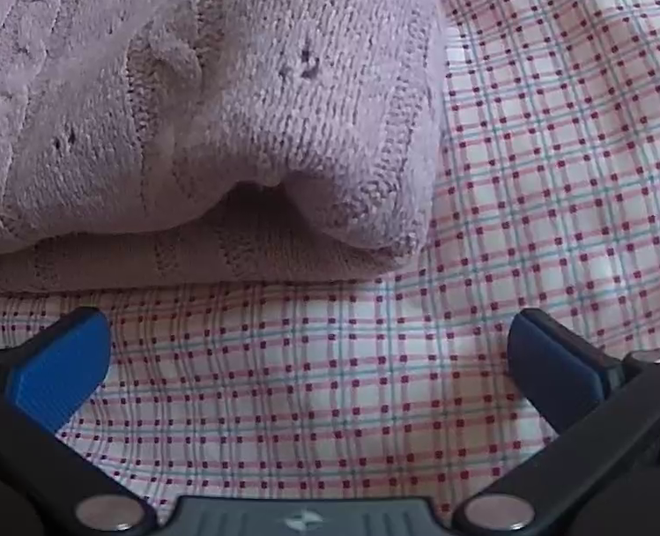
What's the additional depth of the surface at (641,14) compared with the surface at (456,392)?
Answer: 2.8 cm
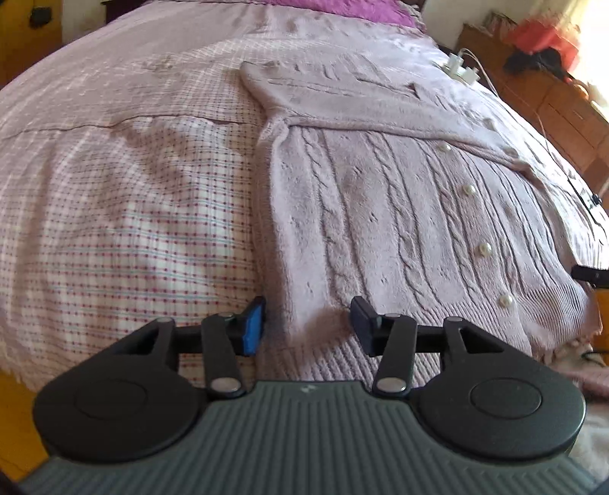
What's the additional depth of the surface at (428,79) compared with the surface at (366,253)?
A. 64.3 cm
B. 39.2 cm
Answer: B. 39.2 cm
